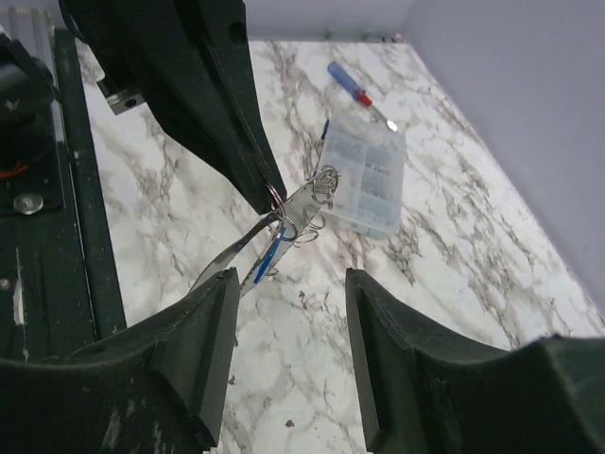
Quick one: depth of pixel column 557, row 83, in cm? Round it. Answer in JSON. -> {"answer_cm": 63}
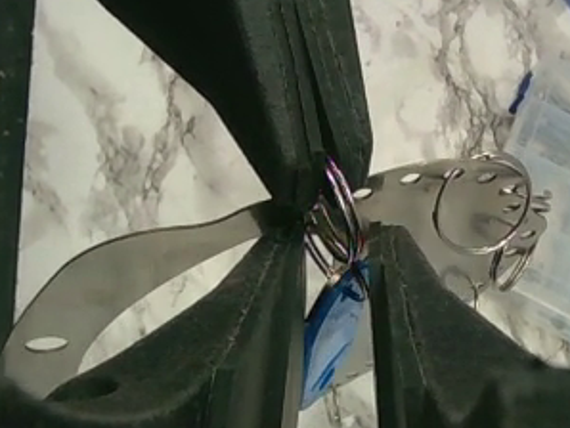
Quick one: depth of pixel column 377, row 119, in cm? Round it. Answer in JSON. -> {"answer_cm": 54}
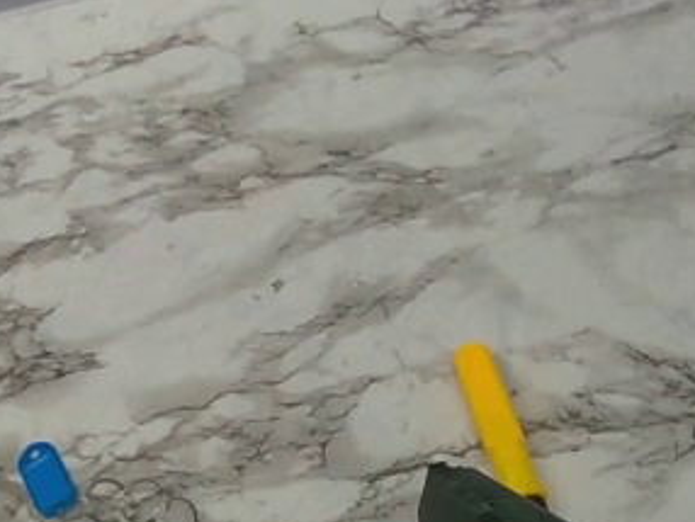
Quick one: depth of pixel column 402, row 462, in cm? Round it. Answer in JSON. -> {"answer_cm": 43}
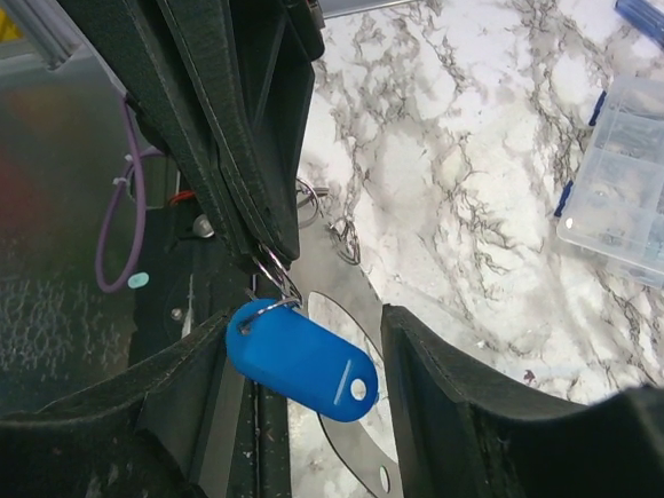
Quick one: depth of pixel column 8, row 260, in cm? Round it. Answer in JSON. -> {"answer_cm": 51}
